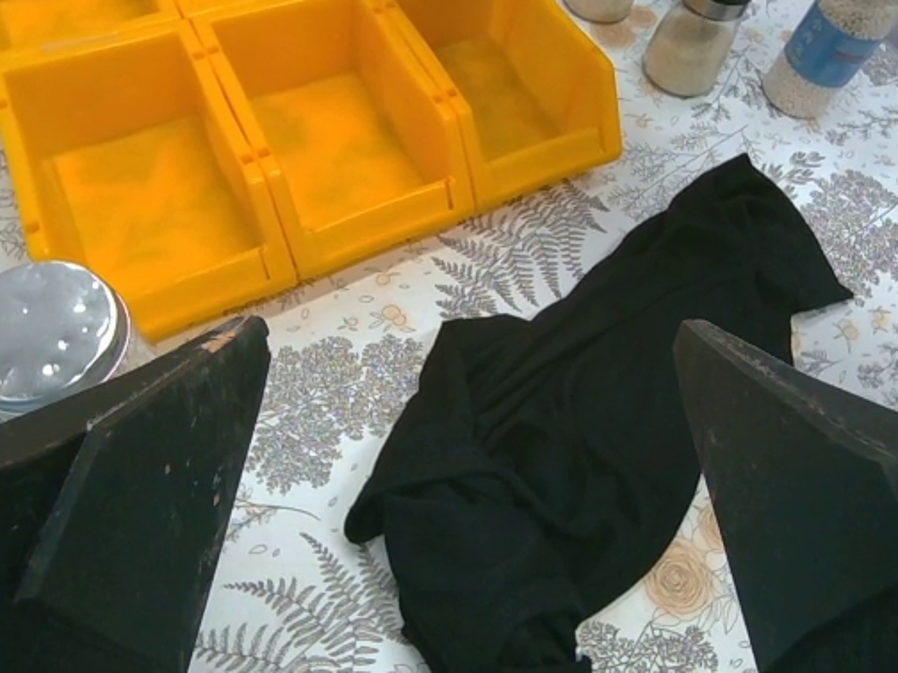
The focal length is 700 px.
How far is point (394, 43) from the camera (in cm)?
45.3
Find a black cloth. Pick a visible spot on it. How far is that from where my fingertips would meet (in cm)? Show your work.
Where the fingertips would meet: at (471, 336), depth ≈ 14.9 cm
Black cloth: at (533, 485), depth ≈ 36.7 cm
Forward = object depth - fingertip depth = 36.7 - 14.9 = 21.8 cm
Right of the fingertips ≈ 3.1 cm
Down from the fingertips ≈ 10.4 cm
Distance = √(forward² + right² + down²) = √(21.8² + 3.1² + 10.4²) = 24.4 cm
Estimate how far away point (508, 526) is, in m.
0.335
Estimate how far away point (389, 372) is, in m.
0.419
